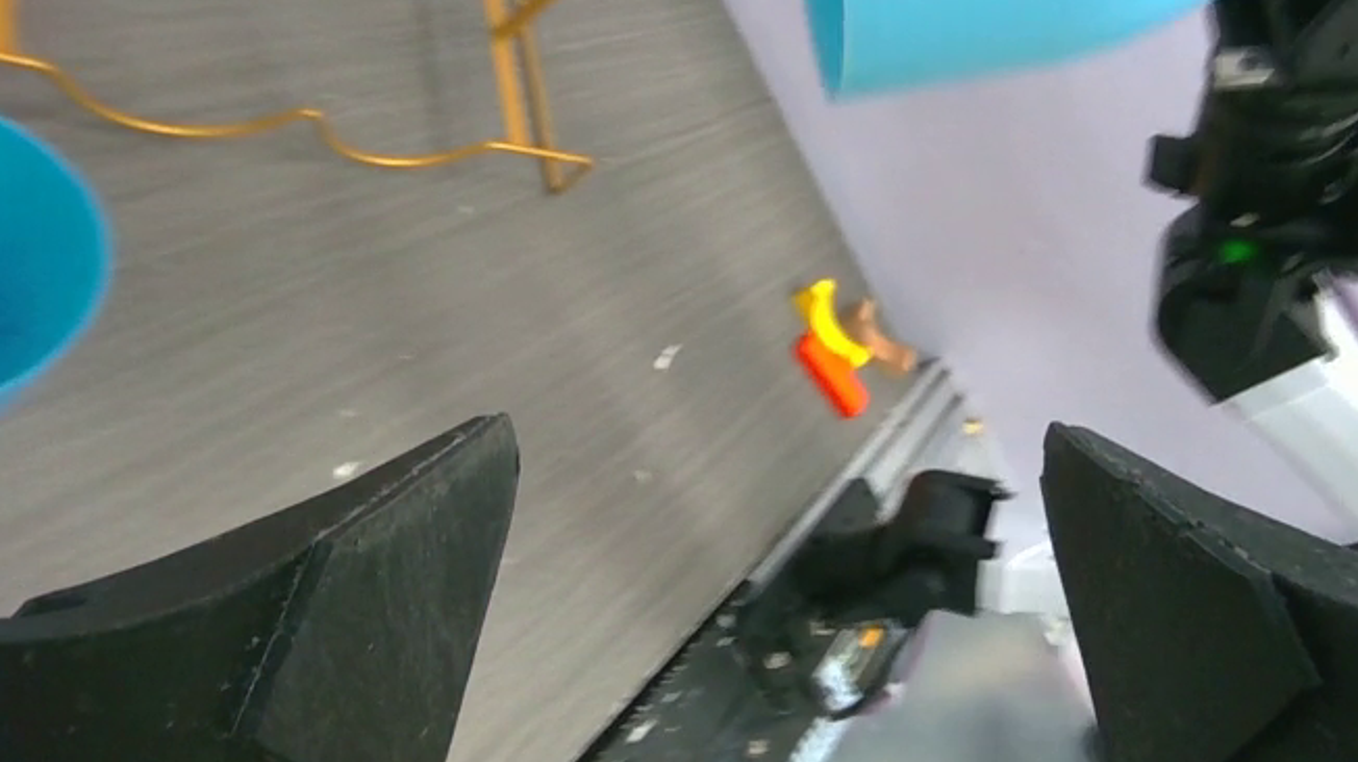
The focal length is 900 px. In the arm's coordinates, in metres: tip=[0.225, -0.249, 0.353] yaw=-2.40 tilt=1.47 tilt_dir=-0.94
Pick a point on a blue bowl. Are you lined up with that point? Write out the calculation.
Blue bowl: at (9, 232)
Spot straight below the gripper: (124, 678)
Error right in the picture: about -0.097 m
Error up in the picture: about 0.093 m
Picture right, in the arm's axes = (cos(yaw), sin(yaw)) = (cos(-2.40), sin(-2.40)) = (-0.737, -0.675)
Picture up, in the arm's axes = (-sin(yaw), cos(yaw)) = (0.675, -0.737)
Move = error right * picture right + error up * picture up = -0.097 * (-0.737, -0.675) + 0.093 * (0.675, -0.737) = (0.134, -0.003) m
Goal = tip + move = (0.225, -0.249) + (0.134, -0.003) = (0.359, -0.252) m
Length of the move = sqrt(0.134^2 + (-0.003)^2) = 0.134 m
Lined up (within 0.02 m)? 0.134 >= 0.02, so no
